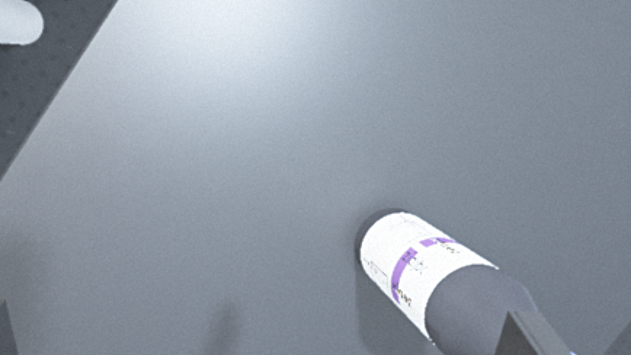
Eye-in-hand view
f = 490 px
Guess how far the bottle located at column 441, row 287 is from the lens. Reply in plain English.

Roughly 29.4 centimeters.

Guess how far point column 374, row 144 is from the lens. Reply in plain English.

Roughly 38.7 centimeters.

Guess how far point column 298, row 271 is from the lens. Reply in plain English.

Roughly 39.3 centimeters.

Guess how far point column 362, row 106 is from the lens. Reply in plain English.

Roughly 37.6 centimeters.

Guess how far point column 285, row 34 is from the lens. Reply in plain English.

Roughly 34.6 centimeters.

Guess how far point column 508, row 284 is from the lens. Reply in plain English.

Roughly 28.4 centimeters.

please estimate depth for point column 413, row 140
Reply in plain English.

39.6 centimeters, roughly.

